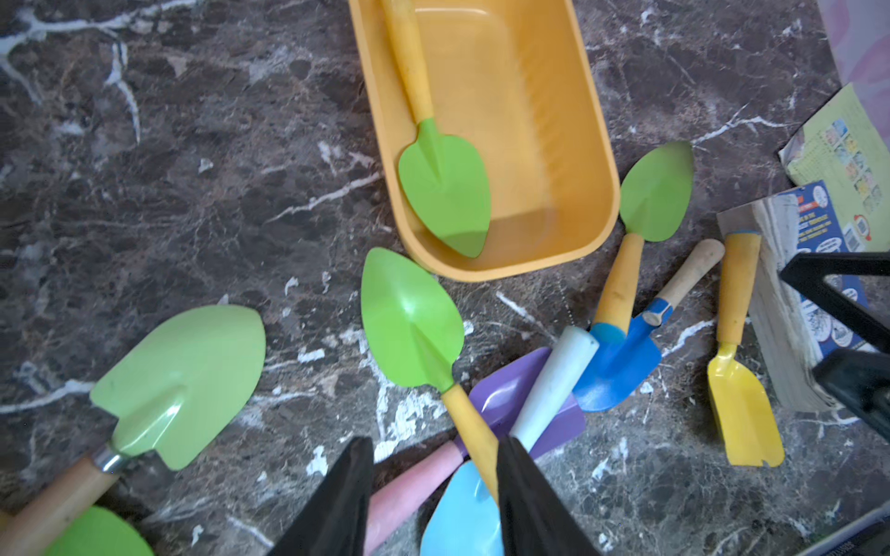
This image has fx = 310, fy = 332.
Operator: From the camera's view, which side of the gripper is the yellow shovel near x=743, y=412 not on, left or right? Return JSON.
Robot: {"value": "left"}
Operator: Suppose a coordinate system puts the green shovel near x=181, y=385 at a lower x than the yellow shovel near x=743, y=412. Toward which image side, right or left, does x increase? Return JSON.
Robot: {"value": "right"}
Operator: Someone behind the camera is looking at the green shovel near x=181, y=385. Which way should they turn their head to see the purple shovel near x=499, y=394, left or right? Return JSON.
Robot: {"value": "right"}
